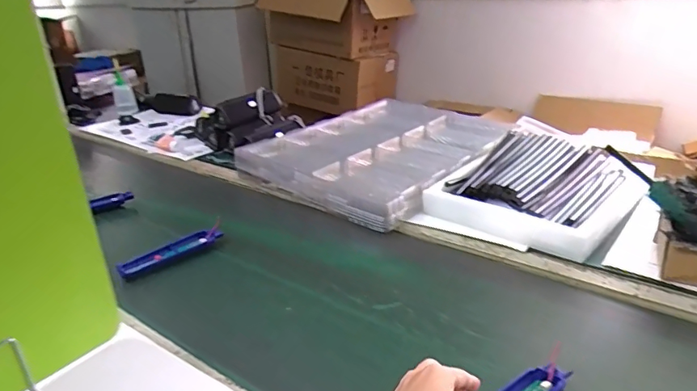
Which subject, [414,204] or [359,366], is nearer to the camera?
[359,366]

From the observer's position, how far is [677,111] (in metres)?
2.200

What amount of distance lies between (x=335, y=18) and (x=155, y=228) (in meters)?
1.700

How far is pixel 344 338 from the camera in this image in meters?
0.639

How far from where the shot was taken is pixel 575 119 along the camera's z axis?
2.187 meters

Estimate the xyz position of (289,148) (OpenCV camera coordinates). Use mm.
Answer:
(-135, -109, 1136)

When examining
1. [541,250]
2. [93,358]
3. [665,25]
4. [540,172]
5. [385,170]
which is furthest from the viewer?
[665,25]

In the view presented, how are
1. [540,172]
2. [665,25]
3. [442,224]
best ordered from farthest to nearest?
[665,25], [540,172], [442,224]

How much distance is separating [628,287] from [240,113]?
939mm

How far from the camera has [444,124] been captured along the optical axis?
4.248 ft

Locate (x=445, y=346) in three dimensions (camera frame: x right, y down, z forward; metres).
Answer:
(0.121, 0.187, 0.613)

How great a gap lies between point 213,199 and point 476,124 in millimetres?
702

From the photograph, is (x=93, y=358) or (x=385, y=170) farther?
(x=385, y=170)

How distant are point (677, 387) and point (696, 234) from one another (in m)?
0.249

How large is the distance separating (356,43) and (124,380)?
2149 millimetres

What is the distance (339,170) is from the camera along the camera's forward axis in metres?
1.034

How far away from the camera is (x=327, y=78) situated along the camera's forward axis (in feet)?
8.676

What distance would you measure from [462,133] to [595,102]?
1206 millimetres

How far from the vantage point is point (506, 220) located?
2.557 ft

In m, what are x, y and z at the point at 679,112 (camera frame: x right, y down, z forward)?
(1.471, -0.368, 2.197)

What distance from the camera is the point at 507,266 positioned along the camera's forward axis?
0.749 m

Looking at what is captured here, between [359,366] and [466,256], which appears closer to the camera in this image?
[359,366]

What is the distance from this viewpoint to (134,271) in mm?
758
